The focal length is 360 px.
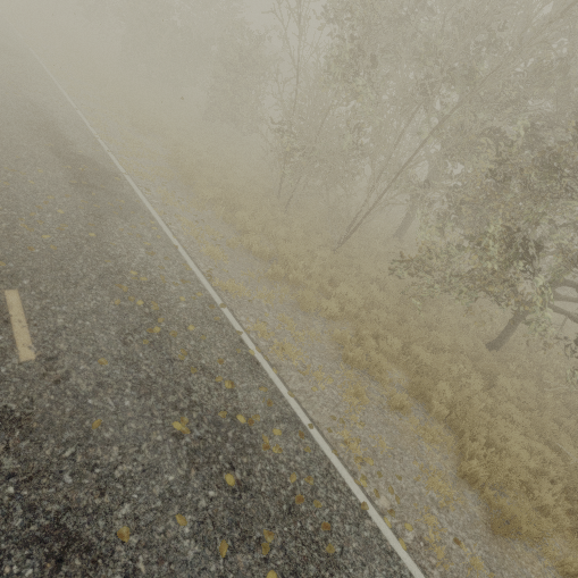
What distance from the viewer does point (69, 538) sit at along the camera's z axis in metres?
3.43

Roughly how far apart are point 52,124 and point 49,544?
1260 cm

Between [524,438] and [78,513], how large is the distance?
928 centimetres

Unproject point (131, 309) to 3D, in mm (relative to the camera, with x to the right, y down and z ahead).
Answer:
(-2828, 368, 6337)

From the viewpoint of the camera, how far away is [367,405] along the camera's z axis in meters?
7.38

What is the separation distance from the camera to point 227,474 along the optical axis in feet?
15.4

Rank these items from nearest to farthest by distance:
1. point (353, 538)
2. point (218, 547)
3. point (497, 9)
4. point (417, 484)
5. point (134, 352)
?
point (218, 547) < point (353, 538) < point (134, 352) < point (417, 484) < point (497, 9)

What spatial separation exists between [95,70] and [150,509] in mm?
23422

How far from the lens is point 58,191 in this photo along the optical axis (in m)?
8.41

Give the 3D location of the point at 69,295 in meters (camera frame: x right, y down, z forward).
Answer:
(-3.71, 0.12, 5.95)

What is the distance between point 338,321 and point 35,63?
62.0 ft

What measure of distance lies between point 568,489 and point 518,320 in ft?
15.9

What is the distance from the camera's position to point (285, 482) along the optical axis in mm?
5008

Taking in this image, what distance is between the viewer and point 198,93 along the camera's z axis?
27278 millimetres

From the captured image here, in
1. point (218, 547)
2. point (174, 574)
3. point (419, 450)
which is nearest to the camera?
point (174, 574)

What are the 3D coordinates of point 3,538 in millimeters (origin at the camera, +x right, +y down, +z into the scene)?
(-2666, 2335, 3222)

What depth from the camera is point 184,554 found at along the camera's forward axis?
12.3ft

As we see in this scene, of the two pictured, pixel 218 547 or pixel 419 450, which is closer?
pixel 218 547

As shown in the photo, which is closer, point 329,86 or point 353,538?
point 353,538

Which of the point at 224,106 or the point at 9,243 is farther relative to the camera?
the point at 224,106

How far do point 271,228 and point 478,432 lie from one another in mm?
8057

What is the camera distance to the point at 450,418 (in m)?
8.12

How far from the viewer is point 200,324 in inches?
271
